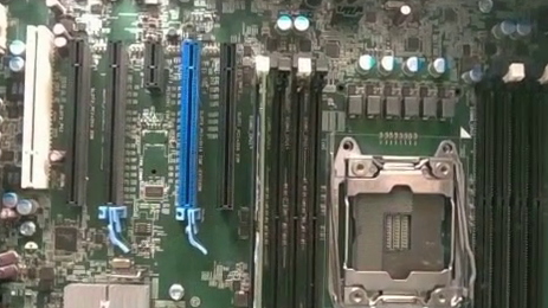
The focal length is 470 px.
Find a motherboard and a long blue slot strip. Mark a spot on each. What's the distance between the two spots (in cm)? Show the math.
Motherboard: pixel (295, 155), depth ≈ 25.9 cm
Long blue slot strip: pixel (187, 211), depth ≈ 24.8 cm
Gap across the image ≈ 6.6 cm
Depth gap = 25.9 − 24.8 = 1.1 cm
Total distance = √(gap across the image² + depth gap²) = √(6.6² + 1.1²) = 6.7 cm
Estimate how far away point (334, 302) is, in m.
0.26
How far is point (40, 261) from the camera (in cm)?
25.7
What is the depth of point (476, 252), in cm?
25.8
